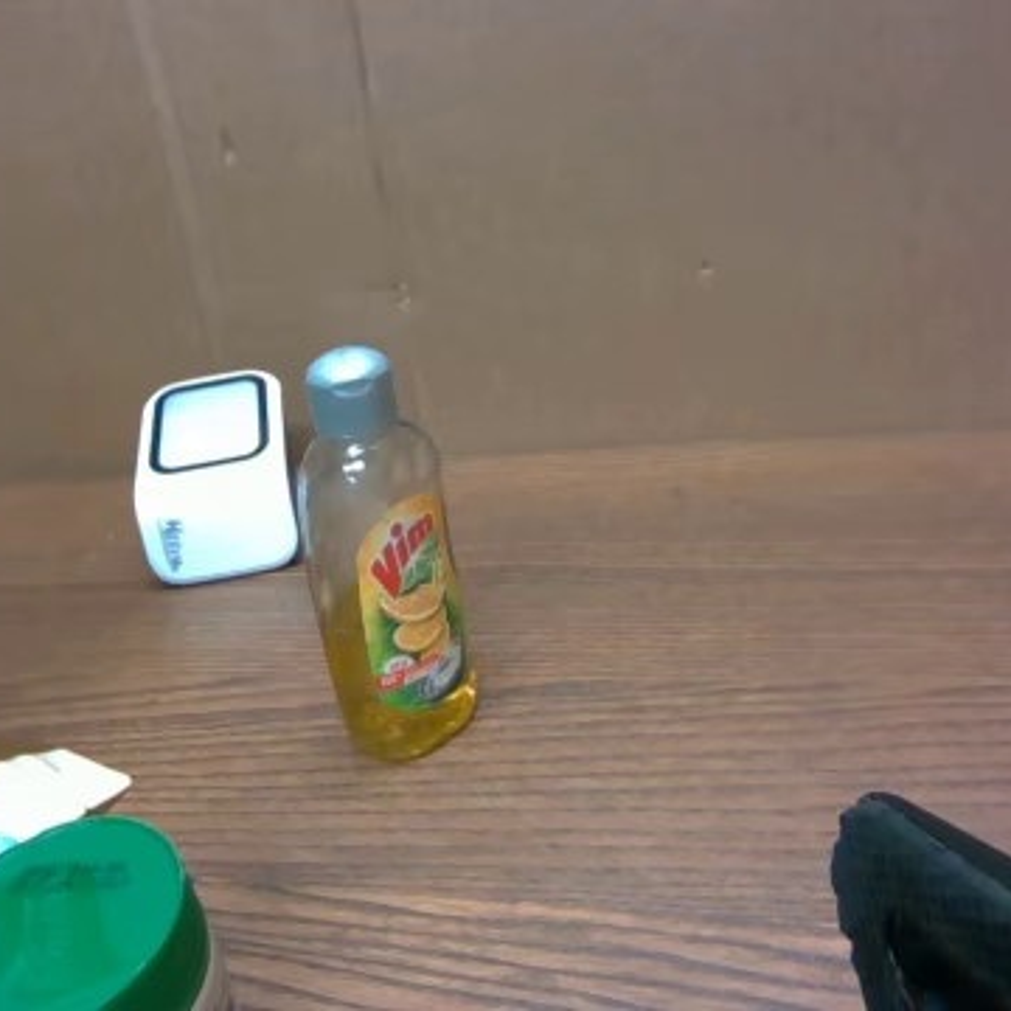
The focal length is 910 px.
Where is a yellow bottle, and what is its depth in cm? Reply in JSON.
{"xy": [369, 476], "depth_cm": 33.0}
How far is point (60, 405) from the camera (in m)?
0.709
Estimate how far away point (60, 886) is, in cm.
23.0
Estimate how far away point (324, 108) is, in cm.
56.1
